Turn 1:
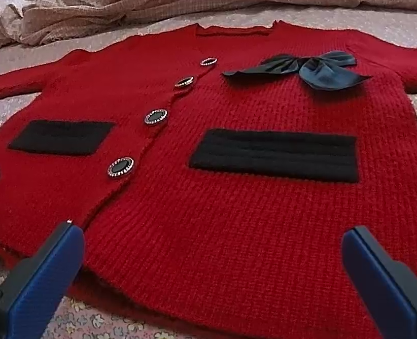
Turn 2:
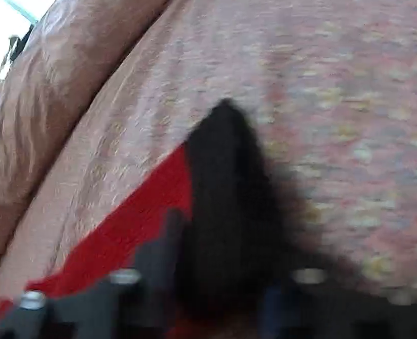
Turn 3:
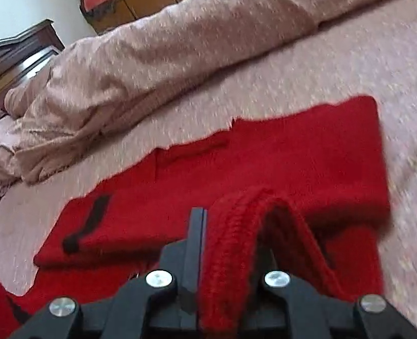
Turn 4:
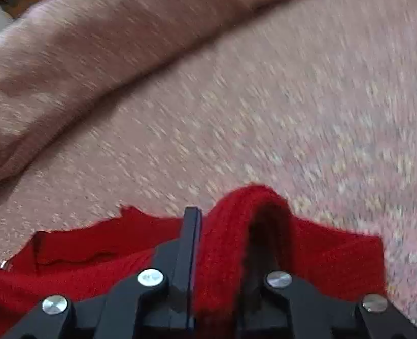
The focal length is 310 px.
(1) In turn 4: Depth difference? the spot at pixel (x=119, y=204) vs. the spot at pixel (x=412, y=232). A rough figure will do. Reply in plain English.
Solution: About 14 cm.
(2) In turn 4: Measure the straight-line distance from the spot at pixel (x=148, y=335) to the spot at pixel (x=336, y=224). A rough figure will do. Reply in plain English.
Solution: About 13 cm apart.
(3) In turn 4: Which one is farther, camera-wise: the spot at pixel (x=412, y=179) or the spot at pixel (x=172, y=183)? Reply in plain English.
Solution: Farther: the spot at pixel (x=172, y=183)
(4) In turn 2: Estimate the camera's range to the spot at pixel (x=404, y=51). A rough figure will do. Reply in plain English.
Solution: It's roughly 10 cm from the lens.
